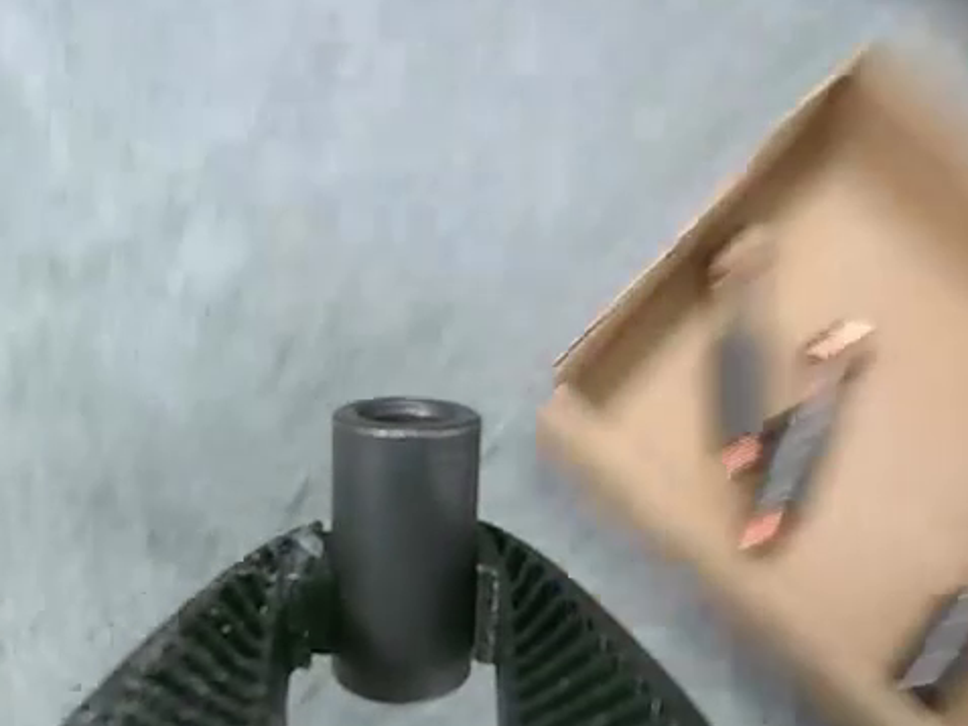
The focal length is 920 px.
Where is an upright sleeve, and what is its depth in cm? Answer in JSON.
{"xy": [404, 534], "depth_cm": 12.0}
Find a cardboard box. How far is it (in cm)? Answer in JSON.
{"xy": [695, 481], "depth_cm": 29.2}
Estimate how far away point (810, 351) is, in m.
0.30
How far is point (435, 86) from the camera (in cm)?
31.7
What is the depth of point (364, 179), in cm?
30.8
